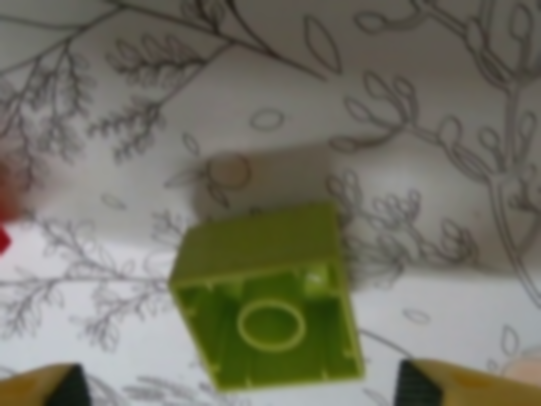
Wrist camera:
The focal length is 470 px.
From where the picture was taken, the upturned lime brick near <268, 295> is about 9 cm away.
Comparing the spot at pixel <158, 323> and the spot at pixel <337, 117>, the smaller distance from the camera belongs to the spot at pixel <337, 117>.
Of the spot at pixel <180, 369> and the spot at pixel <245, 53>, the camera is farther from the spot at pixel <180, 369>.
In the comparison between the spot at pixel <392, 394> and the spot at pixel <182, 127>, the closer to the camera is the spot at pixel <182, 127>.
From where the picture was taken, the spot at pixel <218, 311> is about 10 cm away.
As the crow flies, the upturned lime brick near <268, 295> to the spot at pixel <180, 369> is 6 cm.
